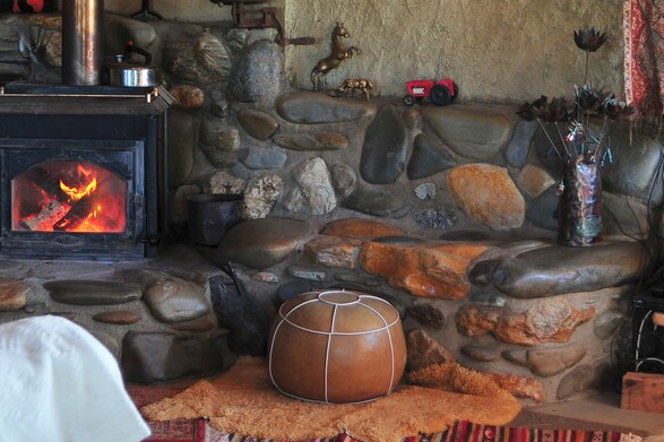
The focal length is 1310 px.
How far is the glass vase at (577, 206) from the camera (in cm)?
448.0
